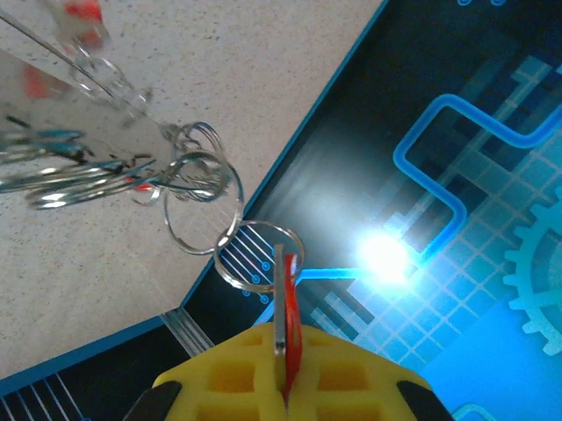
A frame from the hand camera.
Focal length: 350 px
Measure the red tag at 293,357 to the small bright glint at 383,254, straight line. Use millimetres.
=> 530 mm
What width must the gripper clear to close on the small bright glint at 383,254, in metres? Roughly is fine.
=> 0.08 m
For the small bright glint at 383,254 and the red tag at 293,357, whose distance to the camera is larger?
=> the small bright glint
